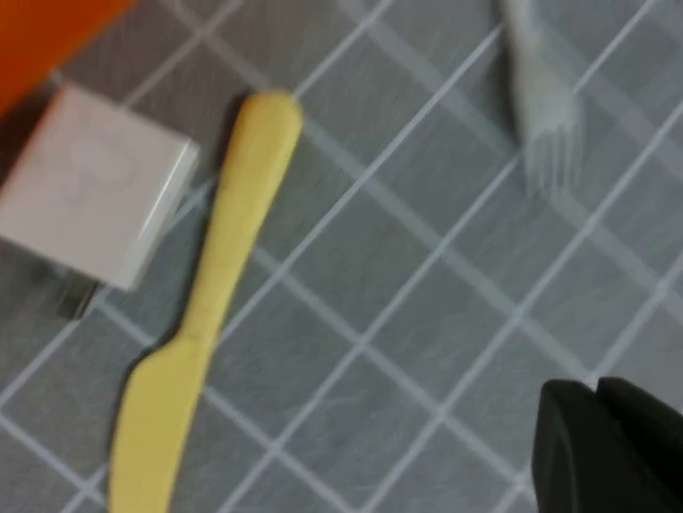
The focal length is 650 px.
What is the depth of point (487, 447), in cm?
26.5
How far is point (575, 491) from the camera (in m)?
0.079
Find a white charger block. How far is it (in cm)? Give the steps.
Location: (91, 197)
Endpoints: (58, 263), (129, 110)
Size in pixels = √((129 - 58)² + (263 - 110)²) = 169 px
Actual size ≈ 5.0 cm
Depth = focal length · actual size / size in pixels = 650 · 5.0 / 169 = 19.2 cm
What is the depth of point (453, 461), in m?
0.262
